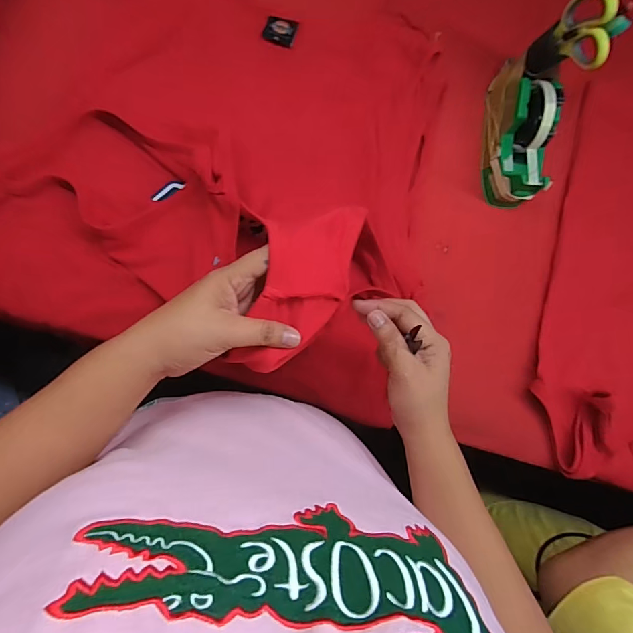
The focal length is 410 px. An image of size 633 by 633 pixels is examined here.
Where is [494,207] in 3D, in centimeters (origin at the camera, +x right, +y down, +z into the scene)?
(25.4, -15.6, 58.8)

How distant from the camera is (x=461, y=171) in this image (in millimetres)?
591

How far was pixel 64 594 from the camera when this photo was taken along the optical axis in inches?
6.38

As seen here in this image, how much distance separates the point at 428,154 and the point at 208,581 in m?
0.559

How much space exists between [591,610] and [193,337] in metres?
0.481

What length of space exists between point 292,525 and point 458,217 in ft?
1.637

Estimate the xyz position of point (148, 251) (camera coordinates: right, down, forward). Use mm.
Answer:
(-212, -81, 518)

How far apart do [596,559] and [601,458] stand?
0.560 ft

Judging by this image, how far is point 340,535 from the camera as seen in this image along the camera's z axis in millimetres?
226

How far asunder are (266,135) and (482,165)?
0.304 metres

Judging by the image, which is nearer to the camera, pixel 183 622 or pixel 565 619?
pixel 183 622

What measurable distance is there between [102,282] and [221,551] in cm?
42.3

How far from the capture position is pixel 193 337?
312mm

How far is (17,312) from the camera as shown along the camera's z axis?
513 mm

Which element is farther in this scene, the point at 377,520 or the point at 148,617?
the point at 377,520

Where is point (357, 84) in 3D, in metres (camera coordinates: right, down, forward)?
(0.055, -0.310, 0.550)

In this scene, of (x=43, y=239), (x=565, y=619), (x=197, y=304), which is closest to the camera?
(x=197, y=304)

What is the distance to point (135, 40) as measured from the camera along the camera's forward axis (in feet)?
1.768

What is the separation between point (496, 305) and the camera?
597 mm

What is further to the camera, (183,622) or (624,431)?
(624,431)

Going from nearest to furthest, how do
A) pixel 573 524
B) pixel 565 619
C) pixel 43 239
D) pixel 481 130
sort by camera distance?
pixel 565 619
pixel 43 239
pixel 481 130
pixel 573 524

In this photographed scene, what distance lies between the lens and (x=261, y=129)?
0.562 metres

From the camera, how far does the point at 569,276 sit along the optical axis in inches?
24.13
